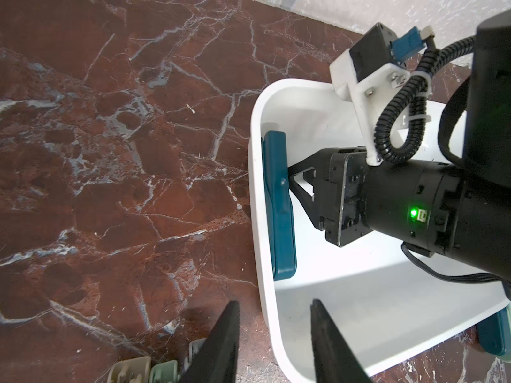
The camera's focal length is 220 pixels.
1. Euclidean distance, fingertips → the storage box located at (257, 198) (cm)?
About 8.5 cm from the storage box located at (257, 198).
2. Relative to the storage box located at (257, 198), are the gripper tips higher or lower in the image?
In the image, the gripper tips appear lower than the storage box located at (257, 198).
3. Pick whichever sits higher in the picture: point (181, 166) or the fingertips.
In the picture, point (181, 166) appears higher than the fingertips.
